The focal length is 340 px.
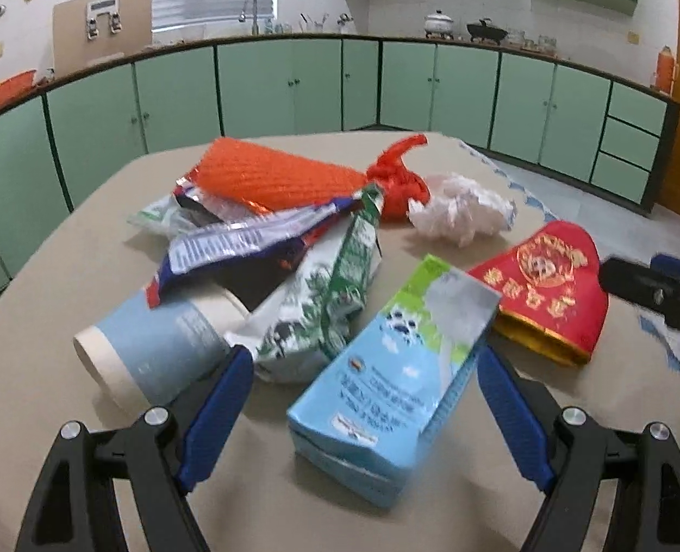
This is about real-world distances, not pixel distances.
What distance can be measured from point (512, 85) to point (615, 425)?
7.130 ft

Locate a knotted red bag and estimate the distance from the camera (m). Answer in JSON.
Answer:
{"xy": [400, 180], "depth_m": 0.266}

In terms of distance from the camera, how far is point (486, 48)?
5.275 ft

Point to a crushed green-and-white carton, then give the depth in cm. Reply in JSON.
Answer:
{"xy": [321, 305], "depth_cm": 14.1}

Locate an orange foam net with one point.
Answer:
(278, 174)

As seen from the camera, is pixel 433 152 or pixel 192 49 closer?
pixel 433 152

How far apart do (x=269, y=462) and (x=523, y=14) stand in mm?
2875

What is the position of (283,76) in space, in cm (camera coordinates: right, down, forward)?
(-34.4, -112.5, 164.7)

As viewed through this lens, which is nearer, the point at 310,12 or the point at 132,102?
the point at 132,102

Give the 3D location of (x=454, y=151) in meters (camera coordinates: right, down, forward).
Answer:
(0.157, -0.174, 0.424)

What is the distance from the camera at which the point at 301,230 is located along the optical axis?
0.540 feet

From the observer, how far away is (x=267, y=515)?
10.4 cm

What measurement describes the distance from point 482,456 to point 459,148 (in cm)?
42.6

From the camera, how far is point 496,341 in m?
0.169

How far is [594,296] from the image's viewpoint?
0.474ft

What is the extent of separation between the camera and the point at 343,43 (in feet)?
6.037

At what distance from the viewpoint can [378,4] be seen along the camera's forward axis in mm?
2355

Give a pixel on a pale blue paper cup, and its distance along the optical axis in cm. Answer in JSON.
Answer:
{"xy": [158, 343], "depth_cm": 12.6}

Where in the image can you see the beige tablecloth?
[66, 261]

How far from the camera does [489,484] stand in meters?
0.109

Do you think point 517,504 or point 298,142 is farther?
point 298,142

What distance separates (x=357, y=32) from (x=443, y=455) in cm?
330.1

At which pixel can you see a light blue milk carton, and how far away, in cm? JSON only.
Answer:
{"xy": [392, 386], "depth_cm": 12.2}
